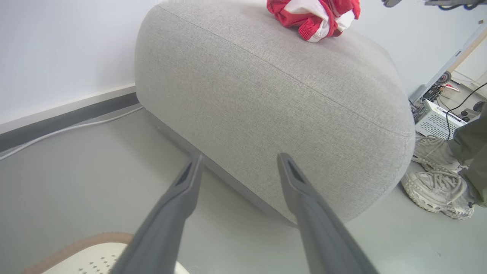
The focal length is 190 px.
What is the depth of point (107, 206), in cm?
36.0
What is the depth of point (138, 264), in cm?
5.2
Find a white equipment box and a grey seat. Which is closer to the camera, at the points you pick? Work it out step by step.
White equipment box: at (432, 126), depth: about 100.4 cm
Grey seat: at (252, 93), depth: about 27.5 cm
Depths: 27.5 < 100.4
Closer: grey seat
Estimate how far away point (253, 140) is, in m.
0.303
